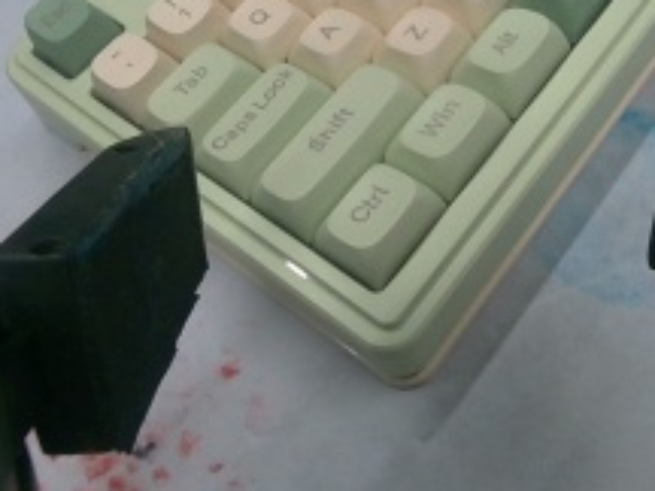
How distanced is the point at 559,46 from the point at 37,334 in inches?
4.52

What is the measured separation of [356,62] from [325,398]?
76 mm

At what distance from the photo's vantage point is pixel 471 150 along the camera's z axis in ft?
0.43

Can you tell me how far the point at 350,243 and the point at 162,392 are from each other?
2.50 inches

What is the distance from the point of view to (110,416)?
3.21 inches

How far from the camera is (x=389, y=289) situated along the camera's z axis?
0.418 ft

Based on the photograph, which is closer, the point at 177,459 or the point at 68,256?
the point at 68,256

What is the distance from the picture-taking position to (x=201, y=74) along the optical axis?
155mm

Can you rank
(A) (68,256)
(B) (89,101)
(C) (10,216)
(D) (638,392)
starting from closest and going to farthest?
(A) (68,256), (D) (638,392), (B) (89,101), (C) (10,216)

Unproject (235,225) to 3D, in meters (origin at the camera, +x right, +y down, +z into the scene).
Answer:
(-0.019, -0.004, 0.144)

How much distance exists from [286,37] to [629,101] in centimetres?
8.3

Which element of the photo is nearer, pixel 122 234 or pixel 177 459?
pixel 122 234

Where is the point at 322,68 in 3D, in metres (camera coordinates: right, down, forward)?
(-0.001, -0.041, 0.150)

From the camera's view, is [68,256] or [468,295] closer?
[68,256]

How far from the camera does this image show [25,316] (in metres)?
0.08

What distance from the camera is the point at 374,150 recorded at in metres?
0.14

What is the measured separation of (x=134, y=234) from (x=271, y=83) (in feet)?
0.23

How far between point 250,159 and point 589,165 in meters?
0.08

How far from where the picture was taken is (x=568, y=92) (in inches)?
5.28

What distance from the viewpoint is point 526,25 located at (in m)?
0.14

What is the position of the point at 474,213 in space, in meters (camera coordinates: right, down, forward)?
(0.029, -0.006, 0.128)

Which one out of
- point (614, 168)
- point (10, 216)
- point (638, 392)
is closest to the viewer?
point (638, 392)

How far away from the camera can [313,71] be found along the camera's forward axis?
15.2 cm
